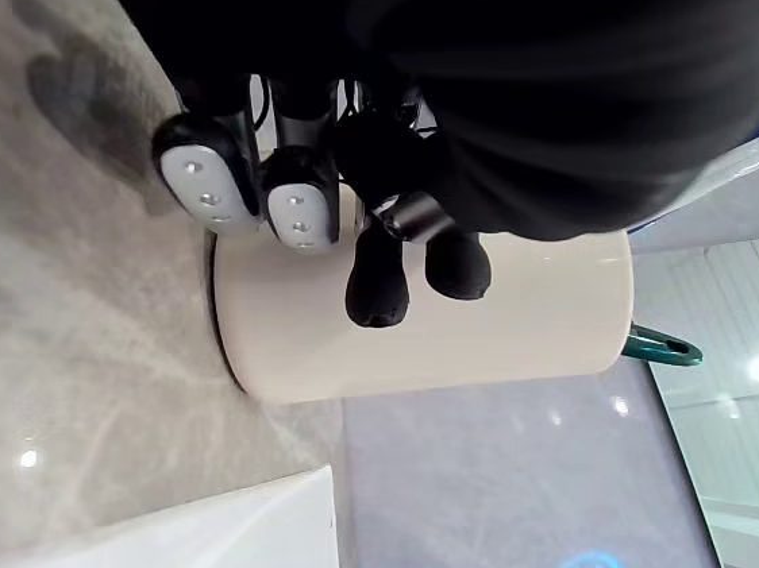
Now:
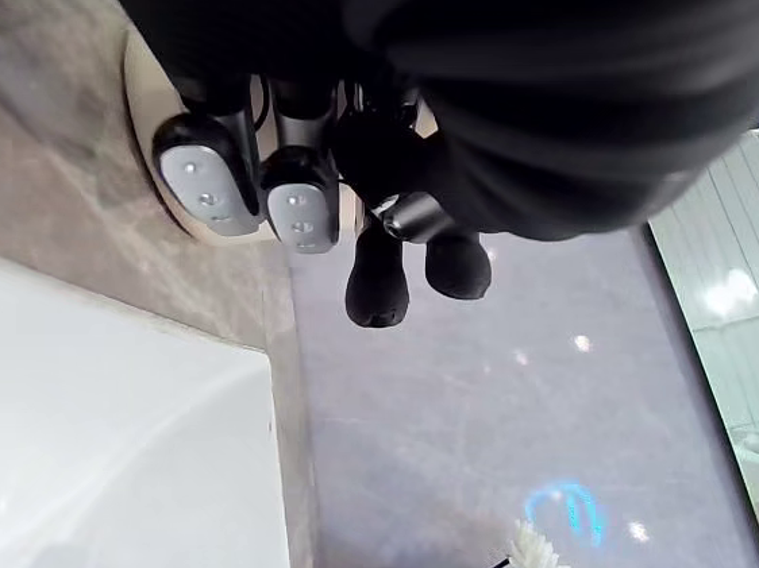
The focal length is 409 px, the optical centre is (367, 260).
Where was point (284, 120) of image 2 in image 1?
on the gripper
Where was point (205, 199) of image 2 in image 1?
on the gripper
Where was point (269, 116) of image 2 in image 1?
on the gripper
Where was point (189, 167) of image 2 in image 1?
on the gripper
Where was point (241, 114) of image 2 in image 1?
on the gripper
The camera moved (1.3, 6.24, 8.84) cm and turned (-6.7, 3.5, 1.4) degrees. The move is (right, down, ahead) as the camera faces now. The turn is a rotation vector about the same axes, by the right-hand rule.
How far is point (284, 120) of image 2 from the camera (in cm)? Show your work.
Same point in image 1: it moves with the camera, so can't triangulate
Depth by eye ~ 10.0 cm
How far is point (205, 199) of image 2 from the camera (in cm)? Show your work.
Same point in image 1: it moves with the camera, so can't triangulate
Depth by eye ~ 10.4 cm
